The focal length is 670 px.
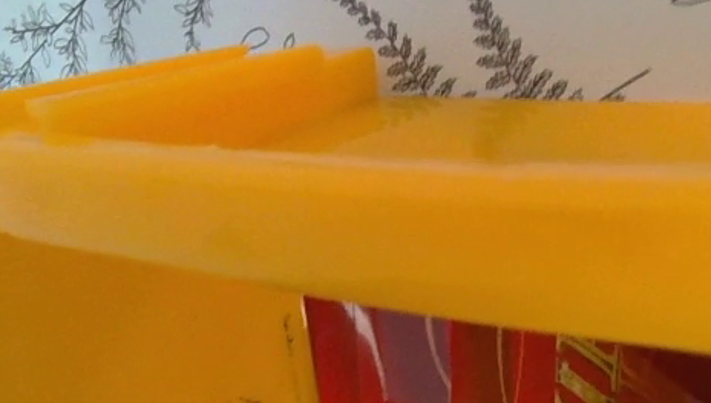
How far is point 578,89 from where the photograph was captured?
11.1cm

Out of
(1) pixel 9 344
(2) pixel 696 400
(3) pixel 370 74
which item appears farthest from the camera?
(3) pixel 370 74

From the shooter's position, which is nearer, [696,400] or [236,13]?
[696,400]

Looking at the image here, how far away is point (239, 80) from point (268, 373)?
0.237ft

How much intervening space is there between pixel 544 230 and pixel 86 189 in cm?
4.3

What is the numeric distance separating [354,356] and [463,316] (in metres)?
0.078

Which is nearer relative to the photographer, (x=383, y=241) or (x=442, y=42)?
(x=383, y=241)

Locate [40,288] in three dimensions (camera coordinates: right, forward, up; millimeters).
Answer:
(-49, 111, -14)

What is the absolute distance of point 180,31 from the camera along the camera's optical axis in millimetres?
157

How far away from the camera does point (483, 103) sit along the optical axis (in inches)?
4.69

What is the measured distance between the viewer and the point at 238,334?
0.467ft

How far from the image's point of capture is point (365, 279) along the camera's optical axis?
5.3cm

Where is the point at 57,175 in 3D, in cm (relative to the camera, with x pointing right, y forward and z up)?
(-2.8, 6.7, 0.2)

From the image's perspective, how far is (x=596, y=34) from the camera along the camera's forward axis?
10.7 centimetres

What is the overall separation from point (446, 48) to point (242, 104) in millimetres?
40

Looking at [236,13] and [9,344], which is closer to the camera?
[9,344]

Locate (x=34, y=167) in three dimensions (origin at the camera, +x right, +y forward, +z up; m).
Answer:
(-0.031, 0.068, 0.003)

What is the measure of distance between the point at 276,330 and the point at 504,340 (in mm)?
66

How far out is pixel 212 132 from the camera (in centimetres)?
10.1

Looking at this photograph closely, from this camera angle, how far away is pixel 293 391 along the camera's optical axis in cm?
15.6

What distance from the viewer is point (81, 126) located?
84 millimetres

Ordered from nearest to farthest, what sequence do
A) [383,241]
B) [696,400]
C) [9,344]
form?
[383,241], [696,400], [9,344]
